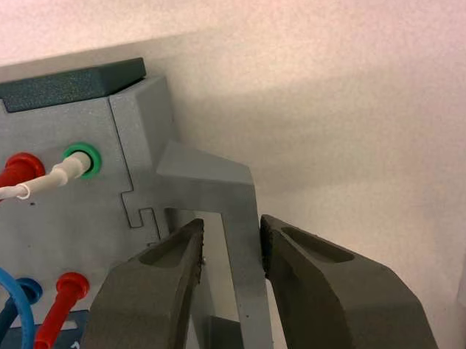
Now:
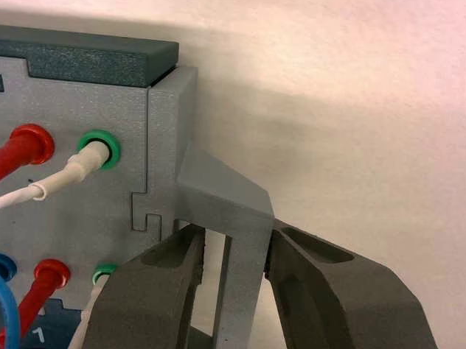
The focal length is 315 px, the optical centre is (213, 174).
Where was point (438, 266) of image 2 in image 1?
[306, 188]
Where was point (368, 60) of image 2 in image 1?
[108, 12]
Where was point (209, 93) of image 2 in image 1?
out of view
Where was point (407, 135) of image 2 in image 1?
[190, 68]
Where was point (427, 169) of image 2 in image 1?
[230, 94]
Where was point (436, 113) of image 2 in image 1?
[203, 35]
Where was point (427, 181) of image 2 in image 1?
[238, 105]
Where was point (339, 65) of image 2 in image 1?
[87, 28]
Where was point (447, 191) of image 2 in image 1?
[265, 107]
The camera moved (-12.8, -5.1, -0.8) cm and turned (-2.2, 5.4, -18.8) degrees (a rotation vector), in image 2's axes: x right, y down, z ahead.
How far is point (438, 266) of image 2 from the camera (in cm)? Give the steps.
Match in image 1: (306, 188)
Lens distortion: small
With the camera's turn undone = (306, 188) rotated by (2.2, -5.4, 18.8) degrees = (268, 200)
Shift in x = 268 - 438 = -170 px
Pixels from centre = 268 - 213 = 55 px
Depth = (focal length · move right - pixels from centre · move ahead) / shift = (315 · (-12.8) - 55 · (-0.8)) / (-170) = (-4032 - (-44)) / (-170) = -3988 / (-170) = 23.5 cm
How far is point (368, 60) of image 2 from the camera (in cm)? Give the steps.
Match in image 1: (108, 12)
Lens distortion: small
With the camera's turn undone = (108, 12) rotated by (2.2, -5.4, 18.8) degrees = (135, -40)
Shift in x = 135 - 368 = -233 px
Pixels from centre = 135 - 213 = -78 px
Depth = (focal length · move right - pixels from centre · move ahead) / shift = (315 · (-12.8) - (-78) · (-0.8)) / (-233) = (-4032 - 62.4) / (-233) = -4094.4 / (-233) = 17.6 cm
